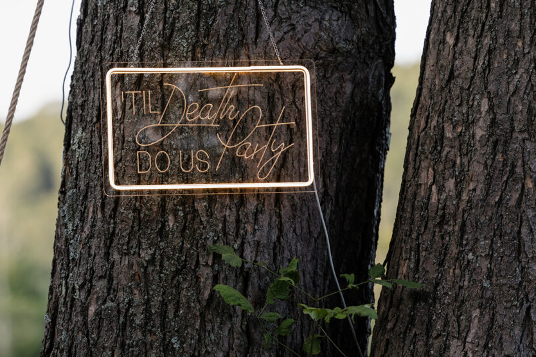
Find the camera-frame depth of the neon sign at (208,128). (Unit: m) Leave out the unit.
1.70
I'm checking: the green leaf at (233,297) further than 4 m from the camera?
no
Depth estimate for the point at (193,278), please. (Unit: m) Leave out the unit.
1.66
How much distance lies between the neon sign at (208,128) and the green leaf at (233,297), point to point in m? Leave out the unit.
0.40
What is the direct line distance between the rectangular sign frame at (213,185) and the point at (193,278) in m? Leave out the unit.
0.22
